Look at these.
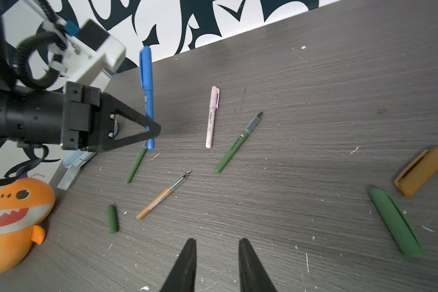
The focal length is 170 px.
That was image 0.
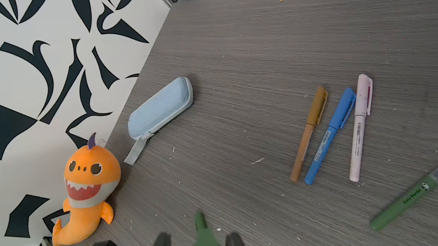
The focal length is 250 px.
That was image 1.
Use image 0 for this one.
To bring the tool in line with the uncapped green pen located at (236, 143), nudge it right.
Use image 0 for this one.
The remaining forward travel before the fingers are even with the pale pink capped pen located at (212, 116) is 26.3 cm.
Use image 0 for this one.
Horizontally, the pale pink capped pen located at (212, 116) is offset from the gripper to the left.
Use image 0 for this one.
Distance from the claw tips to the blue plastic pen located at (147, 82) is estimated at 22.2 cm.
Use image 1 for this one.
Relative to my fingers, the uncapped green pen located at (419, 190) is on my right.
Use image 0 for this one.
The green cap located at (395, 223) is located 17.8 cm from the end effector's fingertips.
